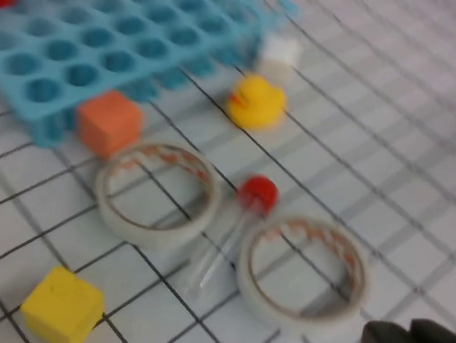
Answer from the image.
How wide does the yellow block measure? (in mm) Leave out the unit.

43

